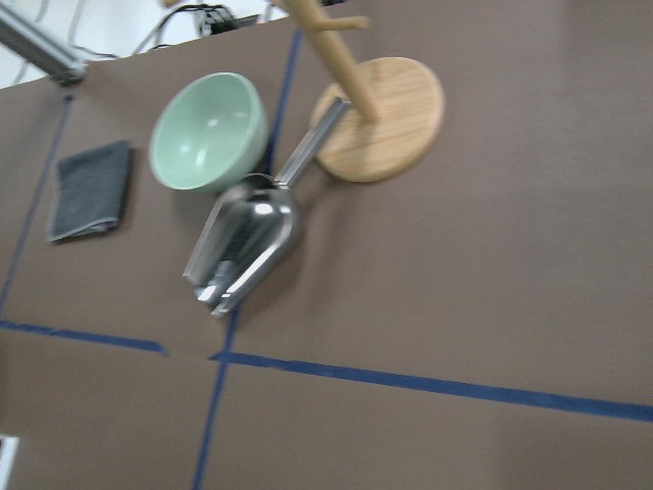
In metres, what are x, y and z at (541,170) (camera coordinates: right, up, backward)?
(0.170, 0.058, -0.375)

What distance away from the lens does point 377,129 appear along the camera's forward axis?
44.2 cm

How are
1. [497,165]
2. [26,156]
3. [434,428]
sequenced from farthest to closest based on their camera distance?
1. [26,156]
2. [497,165]
3. [434,428]

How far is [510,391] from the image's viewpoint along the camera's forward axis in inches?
13.19

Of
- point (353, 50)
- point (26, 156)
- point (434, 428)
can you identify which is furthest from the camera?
point (26, 156)

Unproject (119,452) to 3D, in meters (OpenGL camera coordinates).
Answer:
(-0.204, -0.205, -0.462)

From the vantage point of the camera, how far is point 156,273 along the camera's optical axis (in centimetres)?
51.7

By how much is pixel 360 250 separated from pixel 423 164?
0.095 meters

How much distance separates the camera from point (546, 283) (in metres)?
0.347

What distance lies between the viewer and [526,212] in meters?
0.370

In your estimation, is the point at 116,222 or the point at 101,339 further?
the point at 116,222

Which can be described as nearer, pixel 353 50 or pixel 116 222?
pixel 353 50

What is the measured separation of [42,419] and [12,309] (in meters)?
0.164

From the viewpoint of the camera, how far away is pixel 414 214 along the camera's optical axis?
0.409m

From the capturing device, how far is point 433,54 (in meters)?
0.452

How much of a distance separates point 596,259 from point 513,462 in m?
0.154

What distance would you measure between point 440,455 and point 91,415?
1.189 feet

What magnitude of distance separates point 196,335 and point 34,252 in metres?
0.311

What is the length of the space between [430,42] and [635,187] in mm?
229

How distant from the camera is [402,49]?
18.42 inches

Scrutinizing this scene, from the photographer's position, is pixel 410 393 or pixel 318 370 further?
pixel 318 370

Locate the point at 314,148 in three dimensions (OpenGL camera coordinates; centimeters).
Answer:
(-1.2, 8.7, -43.1)

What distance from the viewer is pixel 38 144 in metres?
0.702
